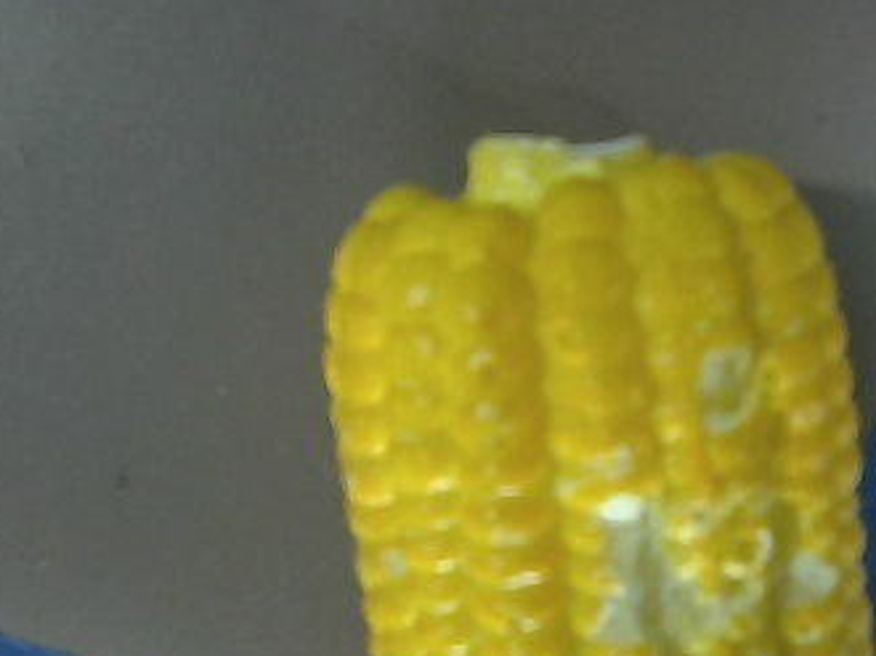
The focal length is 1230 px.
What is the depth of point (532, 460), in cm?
10.5
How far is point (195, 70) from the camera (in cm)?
14.2
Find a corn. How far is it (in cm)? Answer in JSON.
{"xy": [587, 367], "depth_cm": 10.4}
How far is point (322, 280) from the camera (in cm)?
14.7
